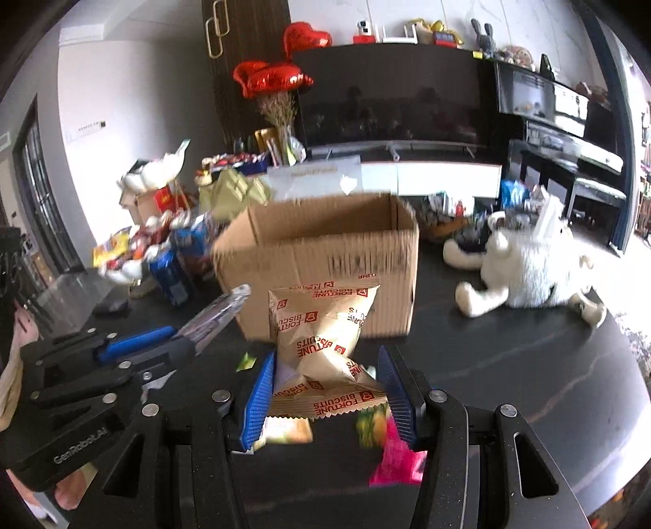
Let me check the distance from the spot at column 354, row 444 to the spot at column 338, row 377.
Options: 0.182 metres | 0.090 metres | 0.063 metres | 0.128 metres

0.182 metres

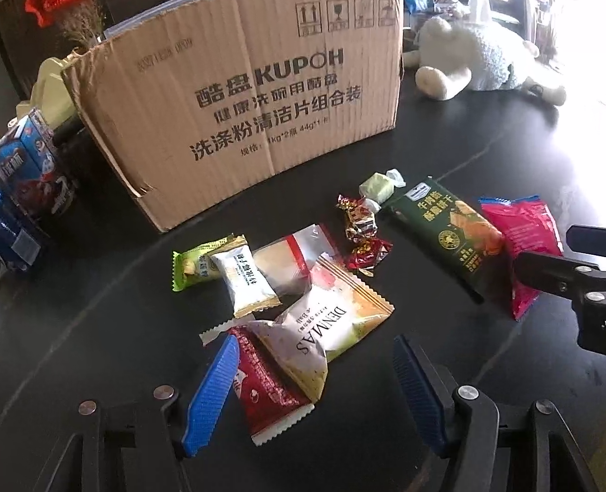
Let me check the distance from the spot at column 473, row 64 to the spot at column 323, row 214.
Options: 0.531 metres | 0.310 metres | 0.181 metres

0.310 metres

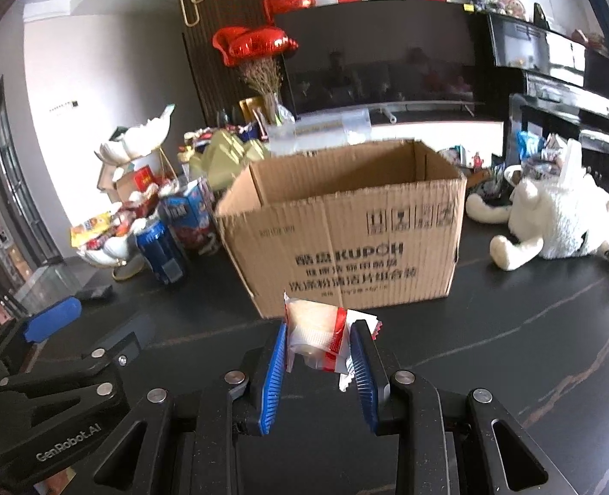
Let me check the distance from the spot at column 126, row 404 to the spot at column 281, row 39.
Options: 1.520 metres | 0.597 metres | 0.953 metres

1.520 metres

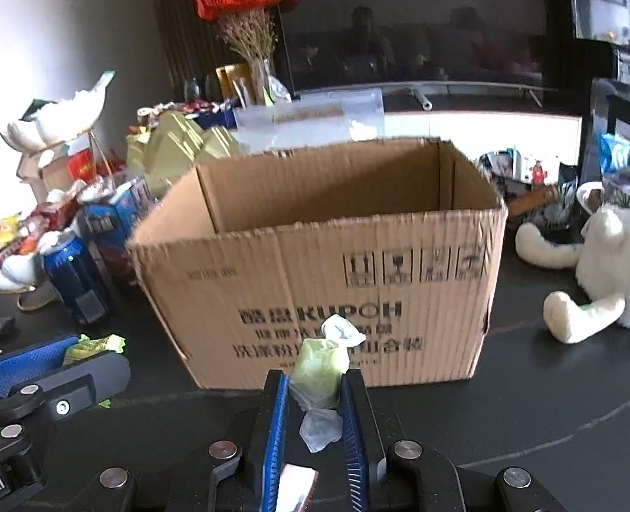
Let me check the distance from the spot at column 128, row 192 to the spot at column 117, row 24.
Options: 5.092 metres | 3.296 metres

3.296 metres

